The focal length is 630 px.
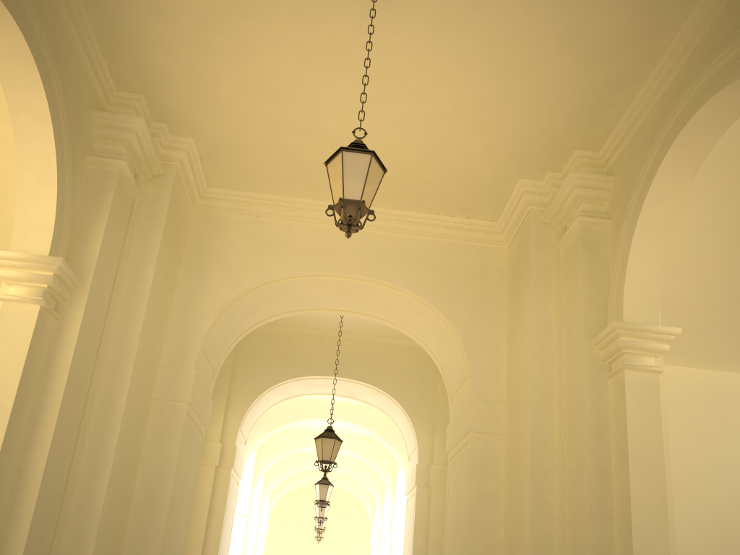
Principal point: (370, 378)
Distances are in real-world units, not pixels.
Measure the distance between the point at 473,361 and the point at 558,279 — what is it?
1.55 meters

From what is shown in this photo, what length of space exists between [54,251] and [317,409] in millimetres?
12222

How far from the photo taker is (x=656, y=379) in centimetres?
625

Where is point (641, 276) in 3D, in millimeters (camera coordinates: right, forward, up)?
(2737, 6382, 1029)

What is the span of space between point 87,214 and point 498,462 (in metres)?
5.57

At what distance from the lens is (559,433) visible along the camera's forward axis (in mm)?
7036

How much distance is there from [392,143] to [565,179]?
2.07m

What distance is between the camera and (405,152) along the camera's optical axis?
25.2 feet

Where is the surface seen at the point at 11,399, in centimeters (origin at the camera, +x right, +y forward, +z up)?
(-321, 566, -19)

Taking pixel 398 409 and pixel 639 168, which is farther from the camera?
pixel 398 409

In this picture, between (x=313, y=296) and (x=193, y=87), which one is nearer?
(x=193, y=87)

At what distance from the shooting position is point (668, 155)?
5.80 m

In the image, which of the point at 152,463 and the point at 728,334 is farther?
the point at 728,334

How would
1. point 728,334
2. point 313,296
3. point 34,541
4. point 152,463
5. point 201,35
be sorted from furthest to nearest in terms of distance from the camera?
point 728,334 → point 313,296 → point 152,463 → point 201,35 → point 34,541

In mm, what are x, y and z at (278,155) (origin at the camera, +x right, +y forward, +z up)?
(-1148, 7944, 2796)

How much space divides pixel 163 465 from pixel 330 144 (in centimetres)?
439

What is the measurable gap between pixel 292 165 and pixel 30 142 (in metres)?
3.13

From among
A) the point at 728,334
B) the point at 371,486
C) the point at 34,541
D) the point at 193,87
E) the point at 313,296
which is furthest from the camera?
the point at 371,486

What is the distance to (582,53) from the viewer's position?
20.0ft

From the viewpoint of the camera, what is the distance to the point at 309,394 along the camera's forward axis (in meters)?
14.1

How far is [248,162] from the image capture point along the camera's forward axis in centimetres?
813

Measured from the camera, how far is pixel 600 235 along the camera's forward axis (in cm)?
713

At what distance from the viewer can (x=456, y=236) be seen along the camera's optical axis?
352 inches
